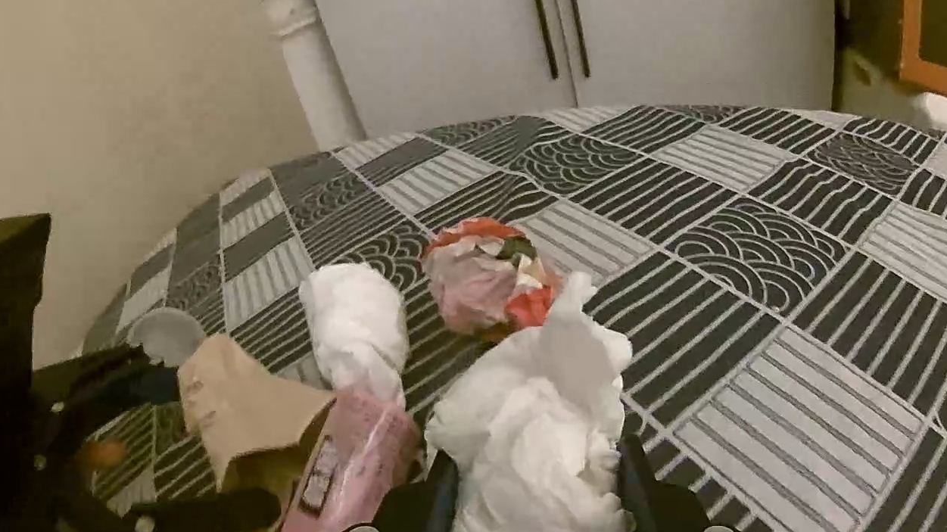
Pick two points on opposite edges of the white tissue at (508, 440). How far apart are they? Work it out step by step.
True size ≈ 4.5 cm
Edges: (426, 438), (615, 444)
Apparent size = √((615 - 426)² + (444 - 438)²) = 189 px
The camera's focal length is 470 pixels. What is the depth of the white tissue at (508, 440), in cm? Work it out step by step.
Depth = focal length × true size / apparent size = 470 × 4.5 / 189 = 11.2 cm
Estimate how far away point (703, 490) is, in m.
0.139
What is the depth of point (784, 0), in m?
0.550
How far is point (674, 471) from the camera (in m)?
0.146
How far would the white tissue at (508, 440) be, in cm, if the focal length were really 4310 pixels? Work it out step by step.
Depth = focal length × true size / apparent size = 4310 × 4.5 / 189 = 102.6 cm
